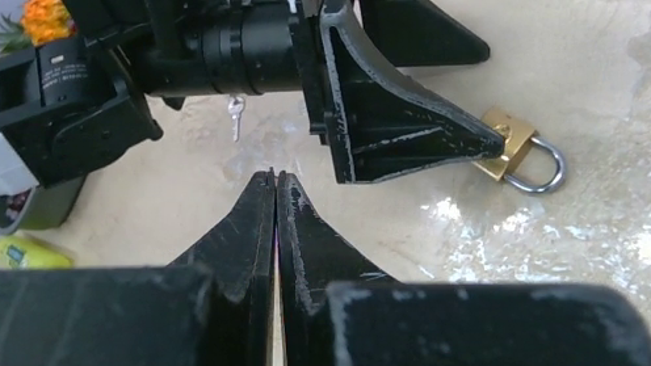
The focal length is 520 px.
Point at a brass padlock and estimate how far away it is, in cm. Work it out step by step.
Position in the image: (521, 135)
Endpoints: (507, 181), (533, 128)
Apparent size = √((533 - 507)² + (181 - 128)²) = 59 px
Real size ≈ 3.4 cm
Depth = focal length · real size / apparent size = 520 · 3.4 / 59 = 30.0 cm
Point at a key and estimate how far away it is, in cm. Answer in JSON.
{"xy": [235, 120], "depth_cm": 48.7}
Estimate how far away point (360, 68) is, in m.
0.24
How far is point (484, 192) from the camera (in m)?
0.31
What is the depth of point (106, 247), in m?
0.57
